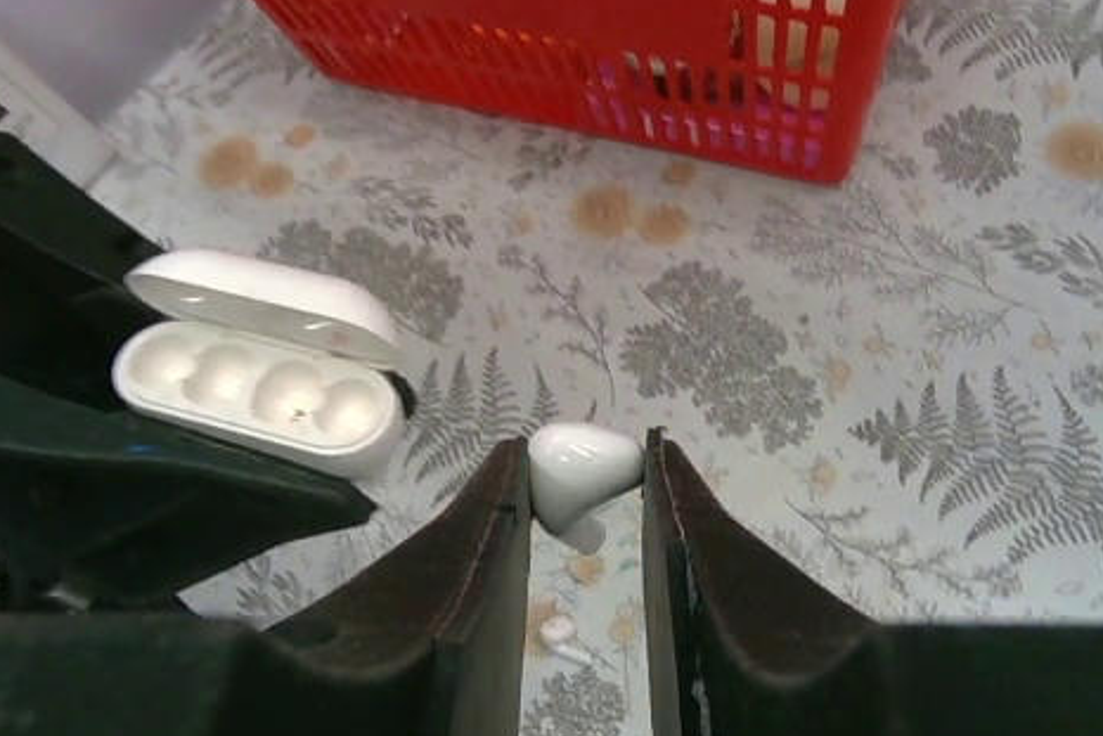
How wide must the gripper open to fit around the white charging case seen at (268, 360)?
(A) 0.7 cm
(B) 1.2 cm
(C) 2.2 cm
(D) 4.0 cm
D
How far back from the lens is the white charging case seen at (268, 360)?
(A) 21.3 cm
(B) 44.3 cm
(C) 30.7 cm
A
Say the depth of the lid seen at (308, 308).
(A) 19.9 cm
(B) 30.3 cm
A
